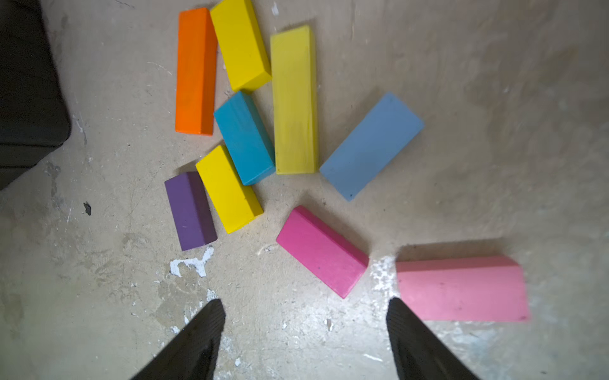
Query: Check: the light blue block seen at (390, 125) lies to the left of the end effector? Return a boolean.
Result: False
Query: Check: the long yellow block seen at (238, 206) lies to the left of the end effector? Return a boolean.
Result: True
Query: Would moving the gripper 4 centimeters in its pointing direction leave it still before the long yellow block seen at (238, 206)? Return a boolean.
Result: True
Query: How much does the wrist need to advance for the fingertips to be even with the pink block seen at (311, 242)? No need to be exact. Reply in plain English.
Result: The pink block seen at (311, 242) lies ahead of the gripper tips, along the gripper axis, by 5 centimeters.
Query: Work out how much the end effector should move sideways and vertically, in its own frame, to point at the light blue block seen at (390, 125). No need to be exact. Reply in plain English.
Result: The alignment correction needed for the light blue block seen at (390, 125) in the end effector's frame is 5 centimeters right and 6 centimeters up.
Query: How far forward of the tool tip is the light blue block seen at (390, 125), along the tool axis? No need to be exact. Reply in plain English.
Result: Depth-wise, along the approach, the light blue block seen at (390, 125) lies in front of the fingers by 7 centimeters.
